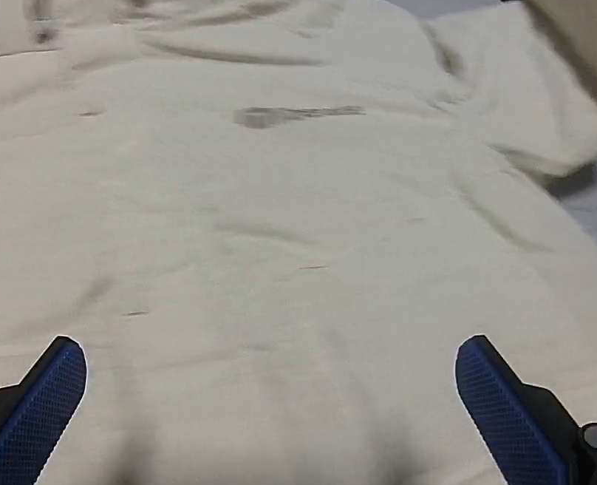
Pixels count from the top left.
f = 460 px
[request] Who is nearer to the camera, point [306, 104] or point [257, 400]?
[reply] point [257, 400]
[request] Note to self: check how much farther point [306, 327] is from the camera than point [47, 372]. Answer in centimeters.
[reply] 13.5
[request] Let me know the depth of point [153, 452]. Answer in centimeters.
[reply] 17.7
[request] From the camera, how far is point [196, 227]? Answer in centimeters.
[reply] 23.4
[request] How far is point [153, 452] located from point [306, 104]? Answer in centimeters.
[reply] 22.0
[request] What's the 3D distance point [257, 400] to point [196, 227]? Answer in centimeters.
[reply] 9.4
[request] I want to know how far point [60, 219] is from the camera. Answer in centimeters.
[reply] 22.2
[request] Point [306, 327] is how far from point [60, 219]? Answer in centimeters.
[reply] 14.3
